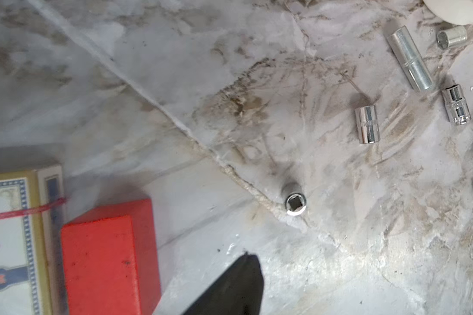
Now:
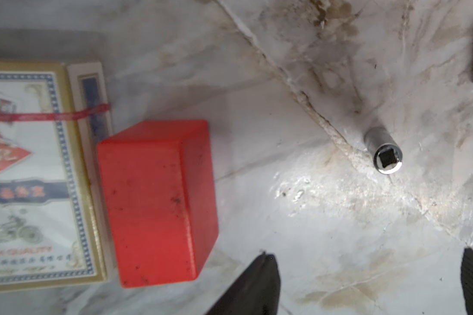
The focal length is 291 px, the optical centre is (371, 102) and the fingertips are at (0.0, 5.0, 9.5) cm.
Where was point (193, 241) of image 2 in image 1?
[140, 298]
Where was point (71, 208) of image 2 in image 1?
[29, 289]
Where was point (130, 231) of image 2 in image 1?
[85, 296]
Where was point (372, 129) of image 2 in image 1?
[287, 185]
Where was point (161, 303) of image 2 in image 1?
out of view
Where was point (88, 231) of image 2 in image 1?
[42, 308]
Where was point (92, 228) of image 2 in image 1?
[46, 305]
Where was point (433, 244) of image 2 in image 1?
[349, 272]
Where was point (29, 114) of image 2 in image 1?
[0, 213]
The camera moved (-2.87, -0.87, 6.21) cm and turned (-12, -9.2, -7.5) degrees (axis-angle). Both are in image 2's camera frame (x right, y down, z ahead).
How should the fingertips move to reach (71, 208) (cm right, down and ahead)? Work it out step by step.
In image 1: (29, 289)
Lens distortion: small
Corrected for the turn = (29, 289) rotated by (12, 9.2, 7.5) degrees = (131, 160)
Shift in x = 131 − 71 = 60 px
Pixels from centre = 131 − 371 = -240 px
Depth = (focal length × move right − pixels from centre × move ahead) ÷ shift = (291 × (-2.87) − (-240) × 6.21) ÷ 60 = (-835.17 − (-1490.4)) ÷ 60 = 655.23 ÷ 60 = 10.9 cm
Right of the camera ≈ -11.2 cm
Down from the camera ≈ 3.7 cm
From the fingertips = (right, down, depth) − fingertips = (-11.2, 3.7, 10.9) − (0.0, 5.0, 9.5) = (-11.2, -1.3, 1.4) cm
Is that point where the fingertips would close? no
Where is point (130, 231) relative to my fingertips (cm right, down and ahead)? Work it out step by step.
In image 1: (85, 296)
Lens distortion: small, but non-square pixels can throw off triangulation
Estimated depth ≈ 11.0 cm
Right of the camera ≈ -9.1 cm
Down from the camera ≈ 4.5 cm
From the fingertips = (right, down, depth) − fingertips = (-9.1, 4.5, 11.0) − (0.0, 5.0, 9.5) = (-9.1, -0.5, 1.5) cm
Is that point where the fingertips would close? no
